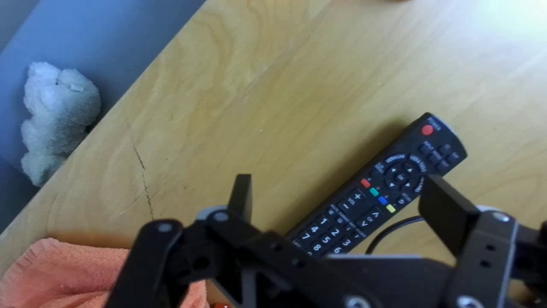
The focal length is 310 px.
Which is the closer of the two, the fluffy white toy near x=60, y=115 or point x=15, y=133?
Going with the fluffy white toy near x=60, y=115.

which is nearer, point x=83, y=196 or point x=485, y=68
Point x=485, y=68, by the look of it.

Could you estimate how far point x=92, y=160 is from the camera (cm)?
Looks like 28.4cm.

Tell me how far into the scene point x=349, y=202 sits, measured from the camera. Use cm.
Roughly 26.8cm.

I want to know how far point x=486, y=292 is from the camera. Use cm.
Point x=486, y=292 sits about 7.2cm away.

So how far away from us is point x=139, y=126 in this picture (cm)?
Depth: 27.4cm.

